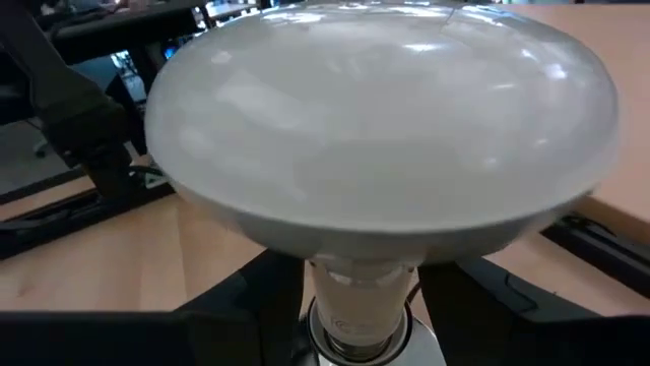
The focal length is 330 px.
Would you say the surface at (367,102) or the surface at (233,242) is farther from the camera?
It's the surface at (233,242).
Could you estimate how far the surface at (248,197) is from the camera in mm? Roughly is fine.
61 mm, roughly.
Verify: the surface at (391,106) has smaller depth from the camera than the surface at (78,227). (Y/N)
Y
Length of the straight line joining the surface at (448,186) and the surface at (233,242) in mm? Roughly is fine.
It comes to 327 mm.
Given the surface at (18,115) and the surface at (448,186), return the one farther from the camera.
the surface at (18,115)
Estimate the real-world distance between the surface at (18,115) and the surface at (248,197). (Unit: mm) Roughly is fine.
That's roughly 931 mm.
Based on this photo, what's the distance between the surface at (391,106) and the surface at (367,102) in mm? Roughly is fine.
5 mm
